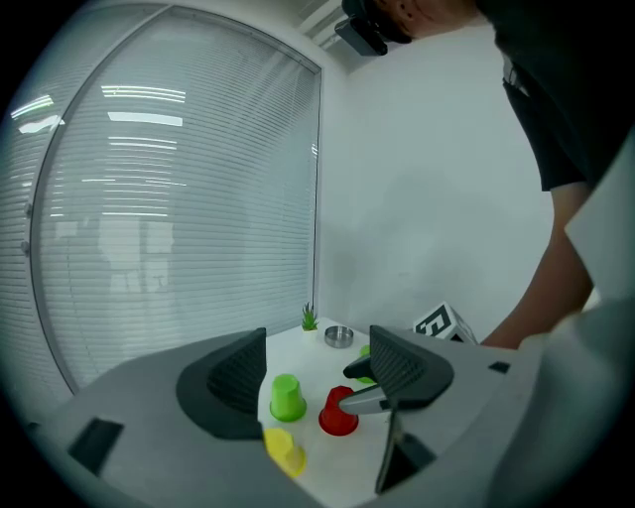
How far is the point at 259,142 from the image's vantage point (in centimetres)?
47.4

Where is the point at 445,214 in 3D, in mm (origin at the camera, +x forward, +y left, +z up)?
(444, -478, 144)

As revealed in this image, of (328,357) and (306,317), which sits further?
(306,317)

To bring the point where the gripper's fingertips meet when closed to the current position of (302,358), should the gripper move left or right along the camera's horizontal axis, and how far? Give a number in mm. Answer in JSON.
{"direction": "left", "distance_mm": 51}

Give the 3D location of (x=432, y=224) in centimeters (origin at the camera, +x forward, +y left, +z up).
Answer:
(48.0, -43.6, 11.0)

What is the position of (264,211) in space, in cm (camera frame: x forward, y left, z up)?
(51.9, 19.2, 15.3)

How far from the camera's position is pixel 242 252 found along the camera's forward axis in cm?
47.4

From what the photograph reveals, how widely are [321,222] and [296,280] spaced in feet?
0.950

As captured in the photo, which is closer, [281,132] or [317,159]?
[281,132]

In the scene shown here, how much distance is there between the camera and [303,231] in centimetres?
64.6

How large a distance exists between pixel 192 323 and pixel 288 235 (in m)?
0.459

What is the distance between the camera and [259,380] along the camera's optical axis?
2.68 inches

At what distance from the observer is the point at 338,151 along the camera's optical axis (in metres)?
0.637

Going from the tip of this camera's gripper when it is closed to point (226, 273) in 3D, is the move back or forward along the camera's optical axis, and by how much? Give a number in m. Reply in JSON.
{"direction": "forward", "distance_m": 0.330}

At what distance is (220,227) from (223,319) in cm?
30.3

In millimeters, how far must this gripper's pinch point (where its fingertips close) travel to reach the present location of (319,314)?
650

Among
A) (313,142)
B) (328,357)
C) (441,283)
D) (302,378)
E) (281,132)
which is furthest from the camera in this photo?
(313,142)

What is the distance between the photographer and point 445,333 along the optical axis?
4.60 inches

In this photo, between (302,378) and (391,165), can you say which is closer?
(302,378)

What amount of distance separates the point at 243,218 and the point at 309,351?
0.481 m

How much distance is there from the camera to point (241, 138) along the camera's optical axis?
16.79 inches

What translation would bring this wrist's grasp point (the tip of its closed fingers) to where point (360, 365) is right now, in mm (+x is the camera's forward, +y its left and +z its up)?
(108, -68, -141)

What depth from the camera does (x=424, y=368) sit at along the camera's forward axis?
1.66 inches

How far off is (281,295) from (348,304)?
29.4cm

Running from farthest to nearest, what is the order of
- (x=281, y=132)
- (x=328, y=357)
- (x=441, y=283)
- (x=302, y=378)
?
(x=281, y=132)
(x=441, y=283)
(x=328, y=357)
(x=302, y=378)

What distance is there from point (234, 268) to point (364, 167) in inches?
26.06

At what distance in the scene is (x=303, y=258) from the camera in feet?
2.144
